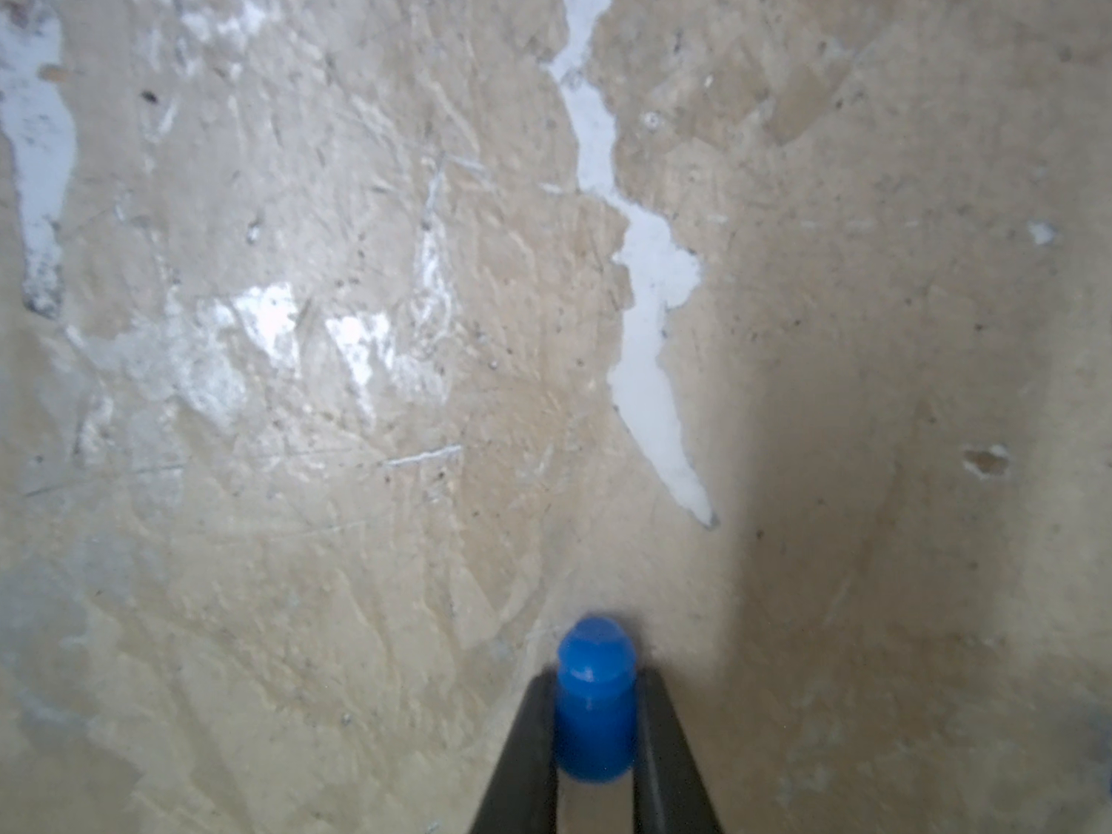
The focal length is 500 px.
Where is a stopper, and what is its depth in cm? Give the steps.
Pixel: (595, 718)
Edges: (555, 699), (635, 699)
Apparent size = 635 - 555 = 80 px
Actual size: about 1.4 cm
Distance from the camera = focal length * actual size / apparent size = 500 * 1.4 / 80 = 8.8 cm
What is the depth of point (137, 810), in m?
0.097
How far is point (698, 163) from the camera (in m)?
0.080
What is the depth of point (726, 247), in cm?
8.2
